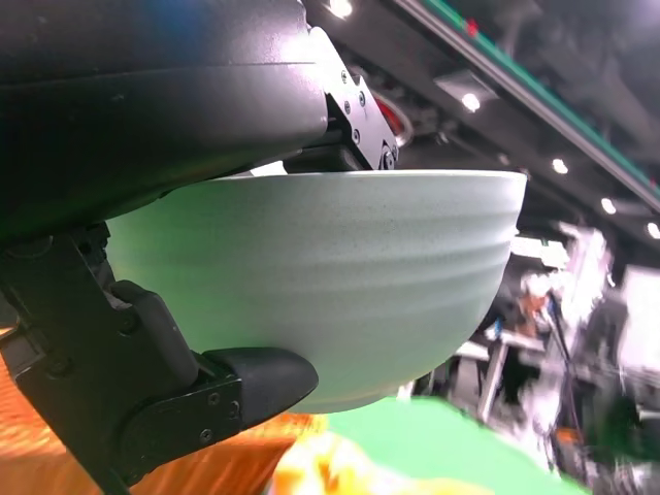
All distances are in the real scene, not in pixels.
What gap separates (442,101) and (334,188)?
4.66 meters

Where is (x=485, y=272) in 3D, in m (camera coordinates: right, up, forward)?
(0.056, -0.009, 0.154)

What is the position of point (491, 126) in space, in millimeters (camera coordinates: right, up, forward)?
(1726, 1375, 4518)

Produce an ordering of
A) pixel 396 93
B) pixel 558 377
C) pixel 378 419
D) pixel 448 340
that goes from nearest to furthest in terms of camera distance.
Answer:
pixel 448 340
pixel 378 419
pixel 558 377
pixel 396 93

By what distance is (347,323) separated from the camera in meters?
0.14

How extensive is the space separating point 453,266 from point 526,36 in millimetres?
4190

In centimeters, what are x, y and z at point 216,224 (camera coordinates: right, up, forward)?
(-3.7, 0.8, 12.4)

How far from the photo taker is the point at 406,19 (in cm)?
340.3

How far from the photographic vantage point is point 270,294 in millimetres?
130

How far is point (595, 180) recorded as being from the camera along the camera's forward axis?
4.86 m

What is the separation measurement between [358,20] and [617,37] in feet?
7.06

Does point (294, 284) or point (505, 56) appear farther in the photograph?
point (505, 56)

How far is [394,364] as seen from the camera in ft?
0.50

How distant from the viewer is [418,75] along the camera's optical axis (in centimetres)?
406.6

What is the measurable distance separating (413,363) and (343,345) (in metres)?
0.03

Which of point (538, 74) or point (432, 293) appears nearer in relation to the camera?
point (432, 293)

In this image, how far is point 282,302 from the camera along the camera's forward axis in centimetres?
13.1

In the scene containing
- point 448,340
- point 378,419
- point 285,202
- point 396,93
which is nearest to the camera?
point 285,202

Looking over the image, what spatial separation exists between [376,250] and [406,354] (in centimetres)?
4.7

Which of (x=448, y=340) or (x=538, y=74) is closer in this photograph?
(x=448, y=340)

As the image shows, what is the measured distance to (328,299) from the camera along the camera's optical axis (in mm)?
131

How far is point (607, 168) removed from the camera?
4.41 m

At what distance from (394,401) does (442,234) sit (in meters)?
0.68
